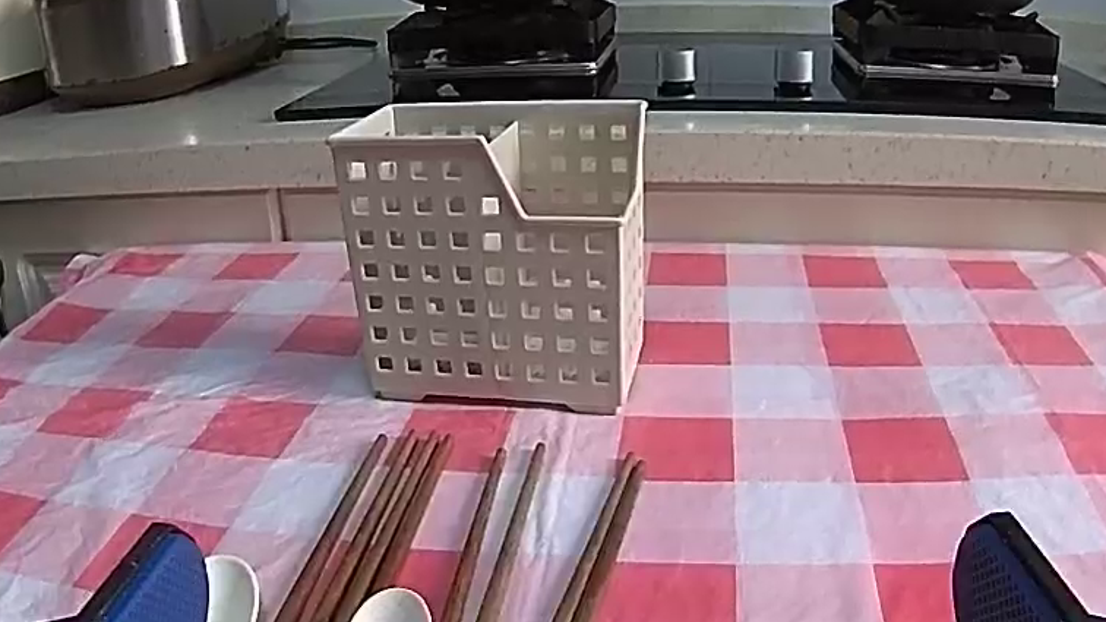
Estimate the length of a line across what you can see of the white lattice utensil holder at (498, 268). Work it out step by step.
Real size: about 16.3 cm
Edges: (486, 103), (486, 400)
Apparent size = 400 - 103 = 297 px
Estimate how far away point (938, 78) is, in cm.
80.6
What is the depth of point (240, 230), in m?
0.735
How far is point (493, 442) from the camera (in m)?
0.444
